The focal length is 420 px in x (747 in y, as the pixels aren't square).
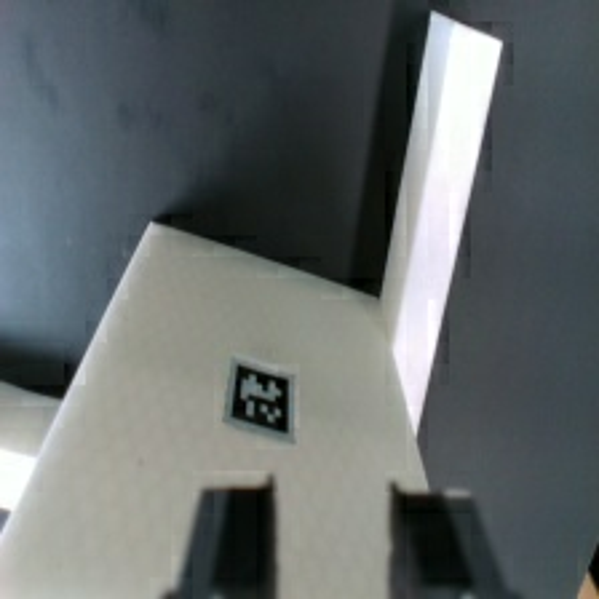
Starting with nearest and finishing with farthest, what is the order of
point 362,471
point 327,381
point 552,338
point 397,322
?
point 362,471, point 327,381, point 397,322, point 552,338

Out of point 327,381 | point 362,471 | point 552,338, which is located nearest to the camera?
point 362,471

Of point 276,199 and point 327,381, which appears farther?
point 276,199

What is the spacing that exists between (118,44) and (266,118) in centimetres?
6.8

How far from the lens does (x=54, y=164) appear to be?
0.661 ft

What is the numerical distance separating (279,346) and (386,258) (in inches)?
2.83

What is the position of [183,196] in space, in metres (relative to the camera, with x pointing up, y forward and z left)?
(0.027, 0.207, 0.059)

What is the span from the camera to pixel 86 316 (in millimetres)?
221

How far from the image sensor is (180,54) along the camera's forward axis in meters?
0.192

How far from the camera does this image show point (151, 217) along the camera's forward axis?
0.209 m

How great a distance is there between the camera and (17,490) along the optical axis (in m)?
0.211

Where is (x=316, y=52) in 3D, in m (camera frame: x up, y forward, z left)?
(0.063, 0.194, -0.006)

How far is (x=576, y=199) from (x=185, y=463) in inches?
8.00

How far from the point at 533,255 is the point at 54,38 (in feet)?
0.785

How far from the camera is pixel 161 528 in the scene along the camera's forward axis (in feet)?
0.380

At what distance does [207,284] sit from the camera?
0.616 feet

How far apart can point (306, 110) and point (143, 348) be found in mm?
97

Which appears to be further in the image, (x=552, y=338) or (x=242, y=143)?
(x=552, y=338)

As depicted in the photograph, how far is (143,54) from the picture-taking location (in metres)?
0.192

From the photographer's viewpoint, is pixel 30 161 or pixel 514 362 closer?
pixel 30 161

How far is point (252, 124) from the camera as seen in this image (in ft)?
0.658

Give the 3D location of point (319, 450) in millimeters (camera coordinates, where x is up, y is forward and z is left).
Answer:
(-30, 147, -5)

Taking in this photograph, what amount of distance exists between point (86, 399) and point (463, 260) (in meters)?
0.178
